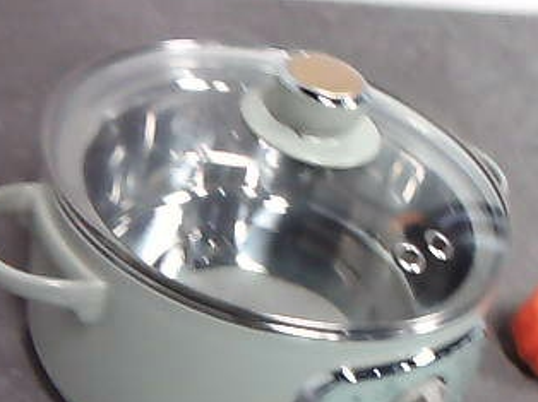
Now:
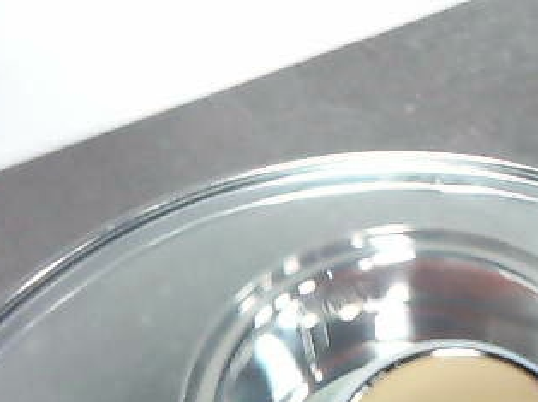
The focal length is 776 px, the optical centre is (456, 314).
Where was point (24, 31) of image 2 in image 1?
out of view
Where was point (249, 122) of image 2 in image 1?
[153, 17]
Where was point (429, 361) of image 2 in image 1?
moved
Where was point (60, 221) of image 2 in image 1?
out of view
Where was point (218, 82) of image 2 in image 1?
out of view
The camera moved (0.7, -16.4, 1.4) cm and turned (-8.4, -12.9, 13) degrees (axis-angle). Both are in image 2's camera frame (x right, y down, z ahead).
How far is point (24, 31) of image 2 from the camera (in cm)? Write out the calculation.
Same point in image 1: out of view, so can't triangulate
Depth ≈ 63.1 cm
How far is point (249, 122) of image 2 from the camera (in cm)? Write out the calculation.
Same point in image 1: (153, 17)
Lens distortion: small
With the camera's turn undone = (153, 17) rotated by (8.4, 12.9, -13) degrees = (258, -37)
Disparity in y = -37 − 122 = -159 px
Pixels from centre = -37 − 314 = -351 px
Depth = (focal length × move down − pixels from centre × move ahead) / disparity = (776 × (-16.4) − (-351) × 1.4) / (-159) = (-12726.4 − (-491.4)) / (-159) = -12235 / (-159) = 76.9 cm
